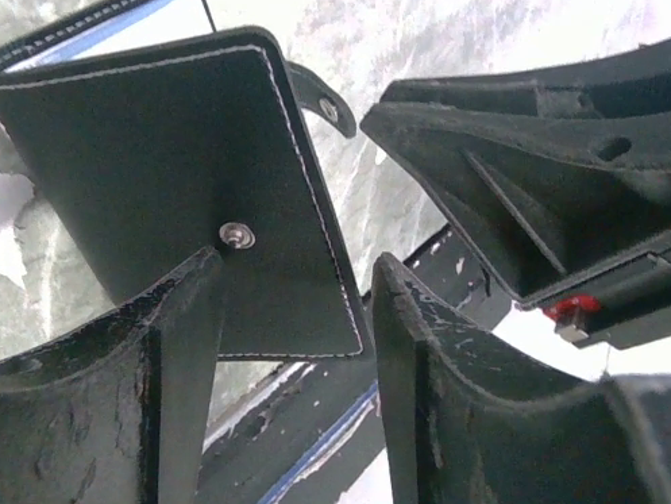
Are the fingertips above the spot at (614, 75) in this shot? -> no
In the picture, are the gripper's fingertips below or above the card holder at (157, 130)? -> below
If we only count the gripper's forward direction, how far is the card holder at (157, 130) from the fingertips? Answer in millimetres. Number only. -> 11
